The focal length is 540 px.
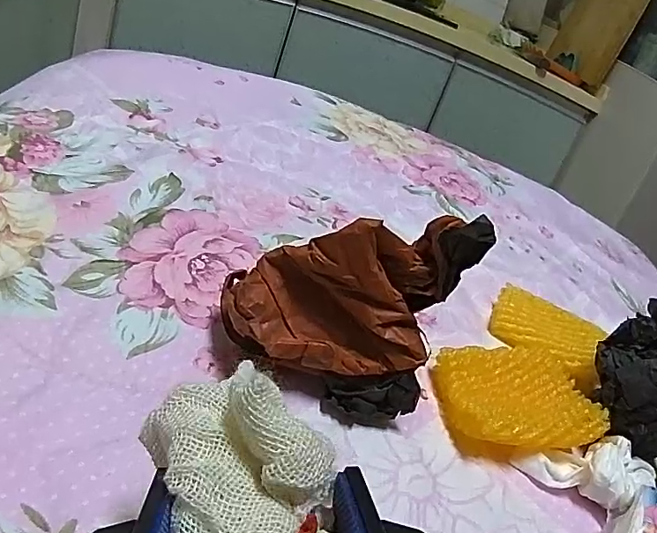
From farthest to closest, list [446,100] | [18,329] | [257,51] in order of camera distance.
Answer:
1. [446,100]
2. [257,51]
3. [18,329]

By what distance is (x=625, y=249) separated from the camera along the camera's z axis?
55.5cm

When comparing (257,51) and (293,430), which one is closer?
(293,430)

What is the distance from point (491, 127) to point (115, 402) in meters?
1.204

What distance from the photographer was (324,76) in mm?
1131

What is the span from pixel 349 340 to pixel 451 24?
3.861 feet

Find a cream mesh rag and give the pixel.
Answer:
(254, 499)

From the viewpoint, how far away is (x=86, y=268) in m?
0.224

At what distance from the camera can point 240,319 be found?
0.196m

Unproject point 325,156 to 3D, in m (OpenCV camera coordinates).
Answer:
(-0.001, -0.083, 0.404)

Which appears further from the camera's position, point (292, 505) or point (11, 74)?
point (11, 74)

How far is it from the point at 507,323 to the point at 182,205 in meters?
0.188

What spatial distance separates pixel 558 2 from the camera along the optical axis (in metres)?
1.449

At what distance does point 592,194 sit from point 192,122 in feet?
3.531

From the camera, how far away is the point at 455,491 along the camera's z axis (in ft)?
0.643

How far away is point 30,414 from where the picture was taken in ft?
0.511

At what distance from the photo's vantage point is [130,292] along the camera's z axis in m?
0.221

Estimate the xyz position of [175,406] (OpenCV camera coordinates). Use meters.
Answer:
(-0.032, 0.030, 0.110)
